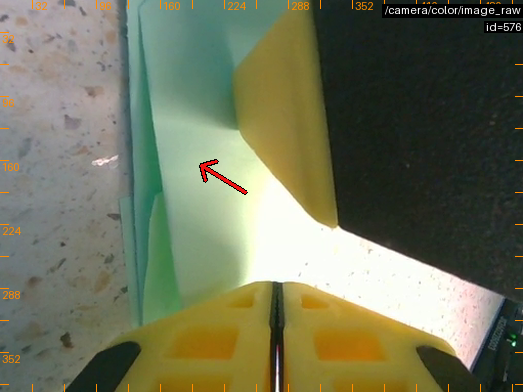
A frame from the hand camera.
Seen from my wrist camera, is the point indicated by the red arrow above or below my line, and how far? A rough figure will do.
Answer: Looks like 26 millimetres up.
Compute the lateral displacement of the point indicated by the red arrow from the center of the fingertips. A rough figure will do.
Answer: 19 millimetres left, more or less.
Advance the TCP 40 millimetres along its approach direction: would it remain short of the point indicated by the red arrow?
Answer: No.
